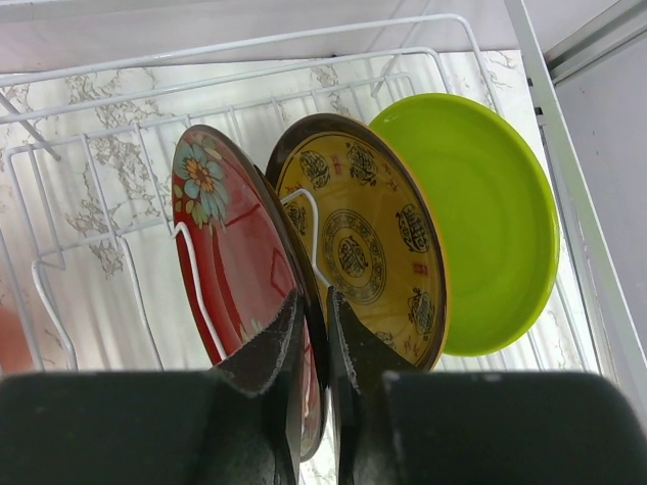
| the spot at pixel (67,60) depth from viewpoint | 25.0 cm. |
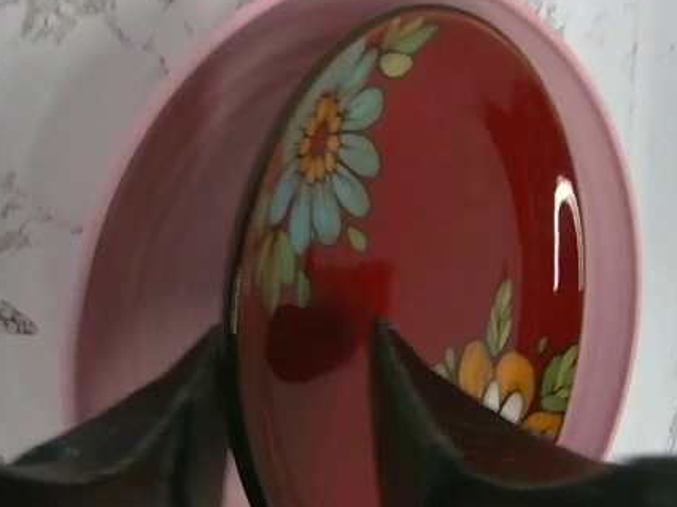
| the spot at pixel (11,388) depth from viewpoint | 13.8 cm. |
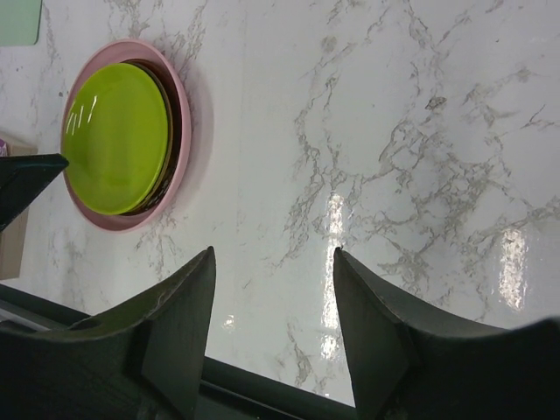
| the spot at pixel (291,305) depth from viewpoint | 28.5 cm. |
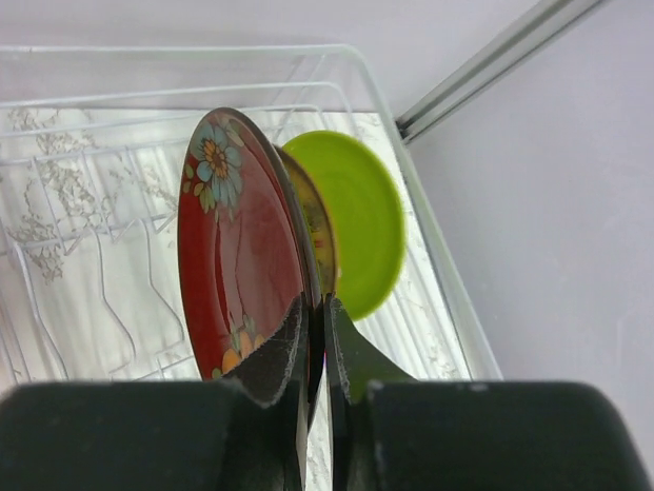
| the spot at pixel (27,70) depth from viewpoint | 27.9 cm. |
